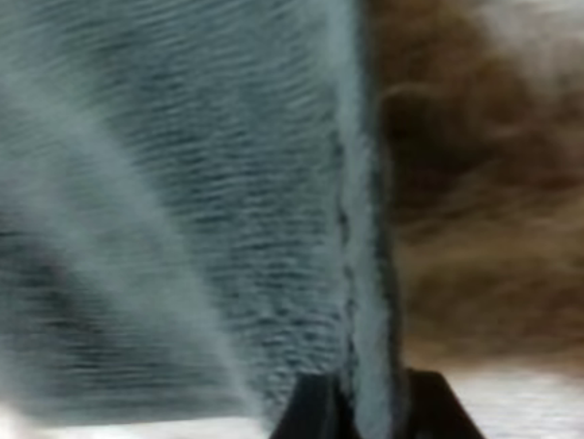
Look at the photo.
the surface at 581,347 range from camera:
0.114 m.
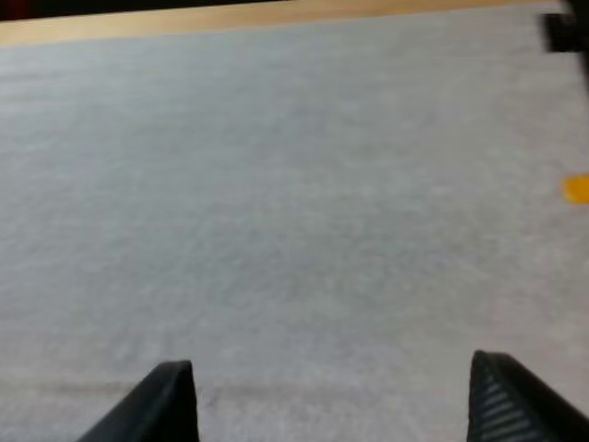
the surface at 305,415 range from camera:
0.409 m.
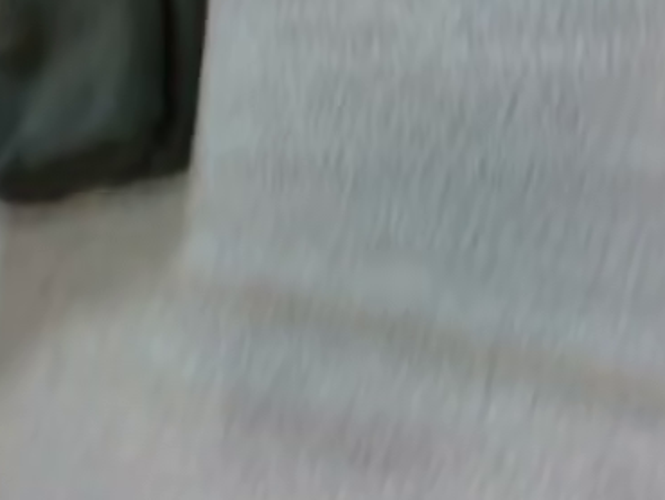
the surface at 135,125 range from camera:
0.544 m.
